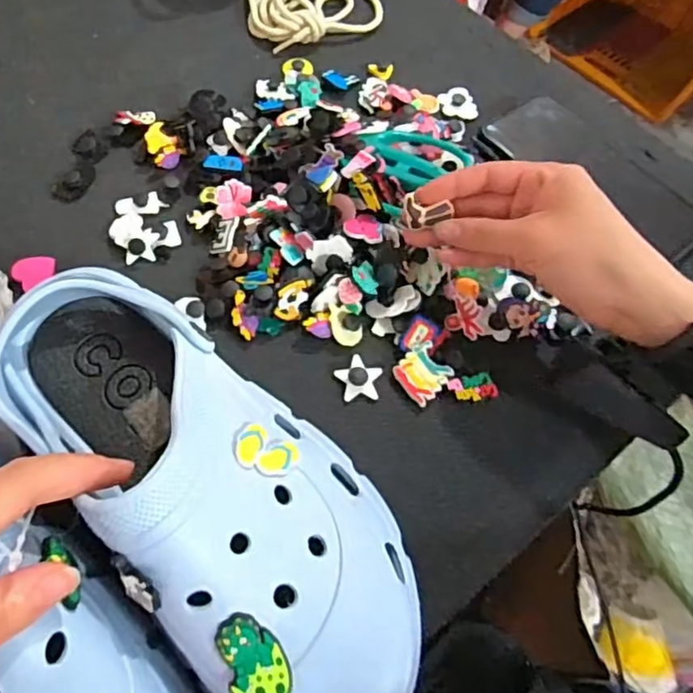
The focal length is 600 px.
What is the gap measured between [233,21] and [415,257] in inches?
11.76

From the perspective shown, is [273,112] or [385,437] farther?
[273,112]

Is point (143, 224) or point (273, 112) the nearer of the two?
point (143, 224)

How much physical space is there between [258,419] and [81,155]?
0.886ft

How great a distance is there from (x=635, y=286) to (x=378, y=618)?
0.192 metres

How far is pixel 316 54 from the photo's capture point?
496 mm

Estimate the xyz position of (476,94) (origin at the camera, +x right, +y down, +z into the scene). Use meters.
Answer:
(0.110, -0.216, 0.492)

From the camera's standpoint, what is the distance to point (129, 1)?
500 mm

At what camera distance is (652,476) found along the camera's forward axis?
74.5 centimetres

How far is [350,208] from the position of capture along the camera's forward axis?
395 millimetres

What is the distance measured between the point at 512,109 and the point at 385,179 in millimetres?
162

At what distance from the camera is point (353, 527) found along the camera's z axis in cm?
28.1

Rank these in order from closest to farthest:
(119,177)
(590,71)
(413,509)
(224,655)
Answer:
(224,655) → (413,509) → (119,177) → (590,71)

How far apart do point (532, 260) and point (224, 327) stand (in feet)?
0.609

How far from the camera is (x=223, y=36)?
48.7cm

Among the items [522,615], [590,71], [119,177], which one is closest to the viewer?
[119,177]

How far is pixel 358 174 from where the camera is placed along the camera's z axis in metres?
0.382

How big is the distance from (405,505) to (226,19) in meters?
0.429

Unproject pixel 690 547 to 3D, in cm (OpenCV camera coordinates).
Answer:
(37.0, 20.6, 76.6)

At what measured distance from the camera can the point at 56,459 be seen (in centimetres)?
22.3

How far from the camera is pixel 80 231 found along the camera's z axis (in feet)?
1.292

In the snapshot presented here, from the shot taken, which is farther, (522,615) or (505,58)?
(522,615)

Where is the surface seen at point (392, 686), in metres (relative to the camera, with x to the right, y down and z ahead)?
(0.015, 0.124, 0.262)
